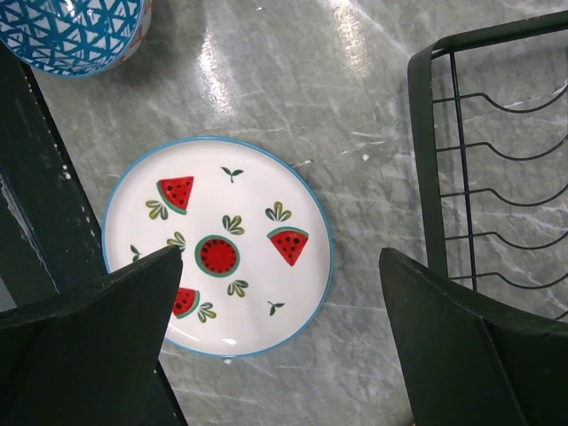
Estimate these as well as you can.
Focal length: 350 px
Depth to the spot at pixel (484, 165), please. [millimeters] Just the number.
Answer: 282
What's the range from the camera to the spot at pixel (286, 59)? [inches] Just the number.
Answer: 10.9
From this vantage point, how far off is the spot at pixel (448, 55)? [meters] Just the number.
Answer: 0.265
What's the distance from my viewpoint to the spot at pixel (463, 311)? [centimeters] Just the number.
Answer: 8.0
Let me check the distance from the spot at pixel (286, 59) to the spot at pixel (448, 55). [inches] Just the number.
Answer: 4.9
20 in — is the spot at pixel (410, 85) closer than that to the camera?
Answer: Yes.
